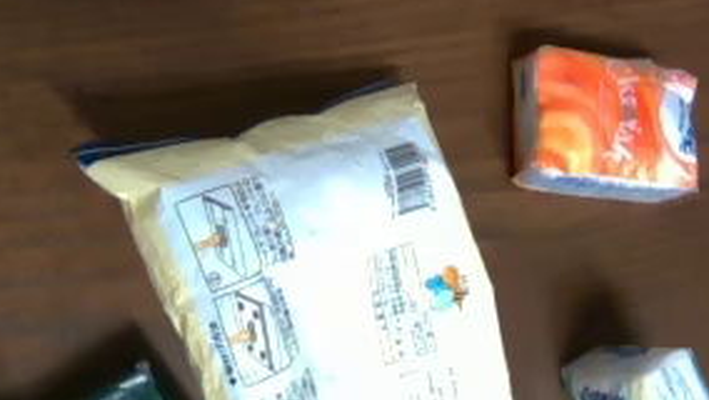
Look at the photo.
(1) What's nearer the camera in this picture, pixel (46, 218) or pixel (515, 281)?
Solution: pixel (46, 218)
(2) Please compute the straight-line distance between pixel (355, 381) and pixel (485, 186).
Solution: ~109 mm
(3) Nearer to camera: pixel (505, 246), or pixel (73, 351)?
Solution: pixel (73, 351)
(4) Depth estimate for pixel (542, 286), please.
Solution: ~353 mm
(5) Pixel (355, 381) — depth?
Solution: ~284 mm
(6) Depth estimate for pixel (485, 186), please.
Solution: ~351 mm
